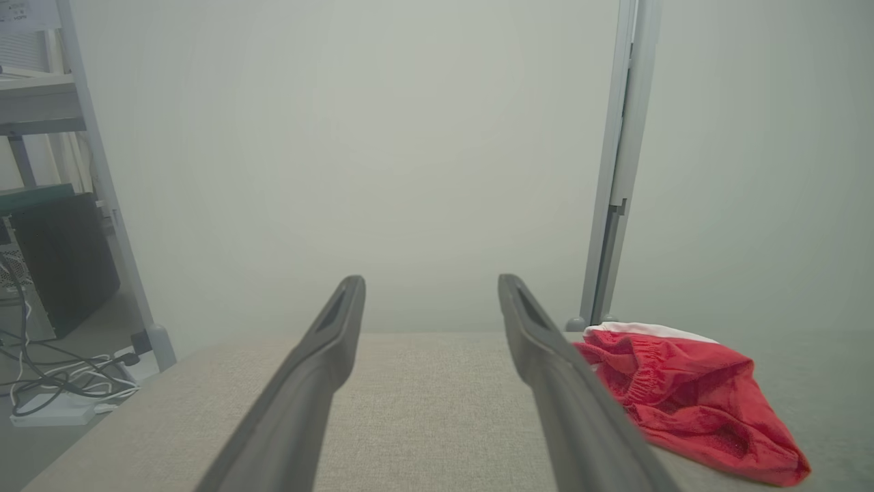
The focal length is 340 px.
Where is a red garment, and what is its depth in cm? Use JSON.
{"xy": [681, 383], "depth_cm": 26.1}
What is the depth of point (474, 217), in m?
0.660
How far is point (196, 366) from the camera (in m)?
0.408
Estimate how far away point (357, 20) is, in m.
0.552
